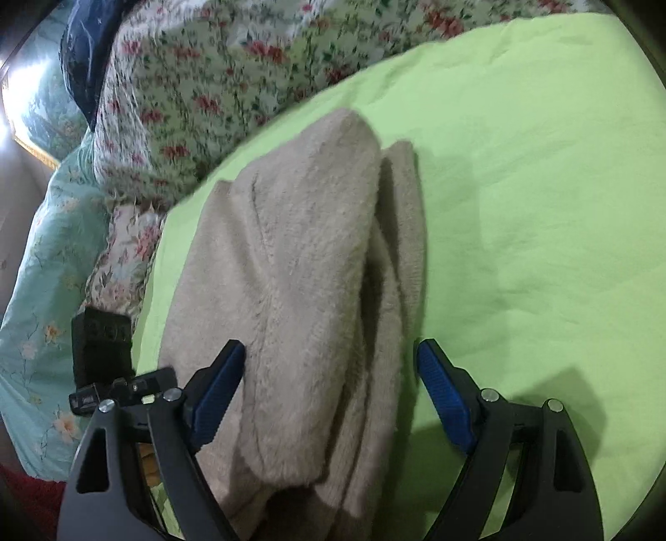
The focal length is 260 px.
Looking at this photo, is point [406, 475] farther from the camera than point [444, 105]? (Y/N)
N
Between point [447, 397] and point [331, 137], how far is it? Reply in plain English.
12.3 centimetres
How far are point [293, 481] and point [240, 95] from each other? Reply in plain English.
Around 40.2 centimetres.
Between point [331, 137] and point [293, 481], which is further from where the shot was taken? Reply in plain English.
Point [331, 137], it's more distant.
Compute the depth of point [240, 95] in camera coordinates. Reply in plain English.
I'd say 27.7 centimetres.
